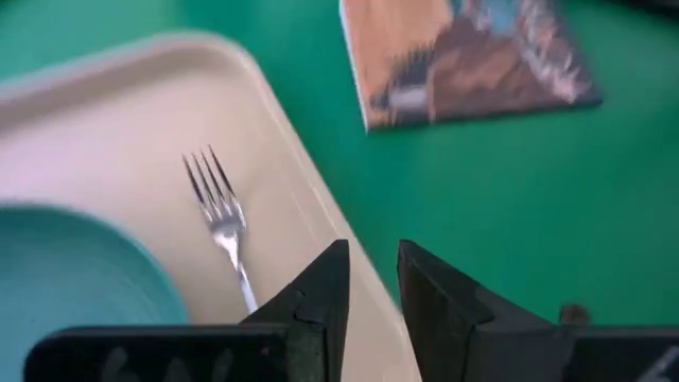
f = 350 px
[request] Suppose someone nudged the fork at pixel <220, 206> farther from the gripper. In the camera's view, would it shift left or right?
[reply] left
[request] If you covered the half of the photo that does show the part of the tray at pixel <107, 116>, which half would stay visible, left or right?
[reply] right
[request] Which side of the fork at pixel <220, 206> do I put my fingers on to slide it farther from the gripper, left or right, in the camera view?
[reply] right
